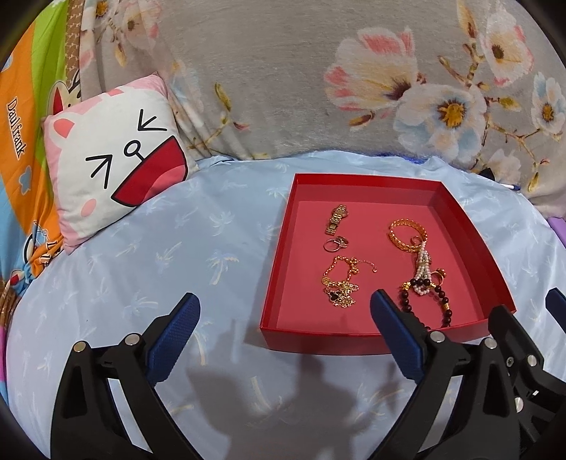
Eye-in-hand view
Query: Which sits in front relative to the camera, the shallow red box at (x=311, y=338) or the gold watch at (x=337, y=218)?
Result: shallow red box
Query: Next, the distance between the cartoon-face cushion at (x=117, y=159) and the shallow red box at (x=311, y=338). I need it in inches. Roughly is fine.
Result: 17
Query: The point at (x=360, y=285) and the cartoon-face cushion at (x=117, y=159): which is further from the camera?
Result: cartoon-face cushion at (x=117, y=159)
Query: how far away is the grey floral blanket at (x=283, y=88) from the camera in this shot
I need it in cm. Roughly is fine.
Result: 36
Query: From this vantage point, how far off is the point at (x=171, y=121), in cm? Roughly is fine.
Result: 42
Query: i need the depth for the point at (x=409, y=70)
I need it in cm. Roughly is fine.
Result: 26
